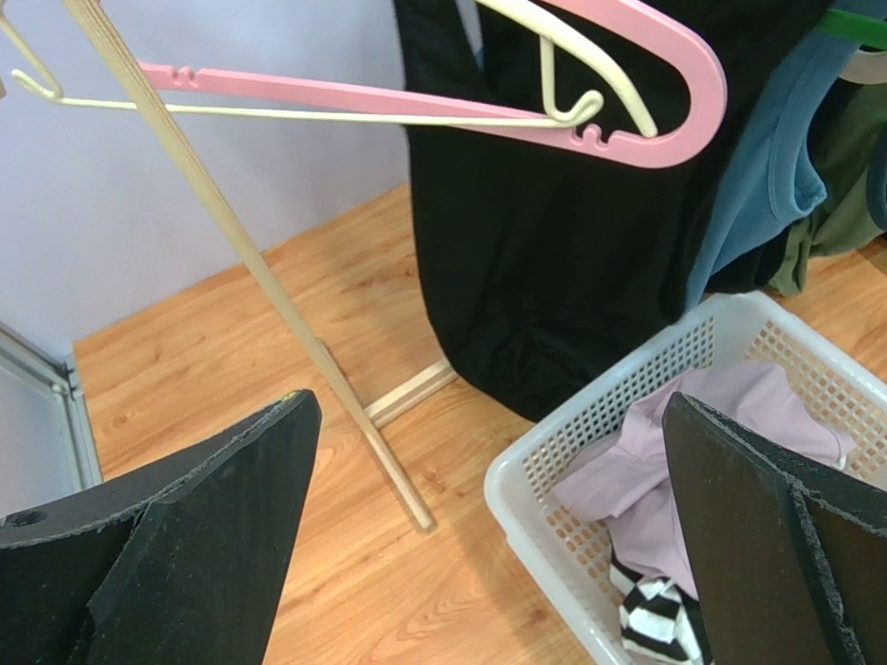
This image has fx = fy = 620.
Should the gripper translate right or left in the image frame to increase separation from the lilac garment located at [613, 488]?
left

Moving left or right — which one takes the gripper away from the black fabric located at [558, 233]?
left

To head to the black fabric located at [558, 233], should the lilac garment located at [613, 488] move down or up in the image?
up

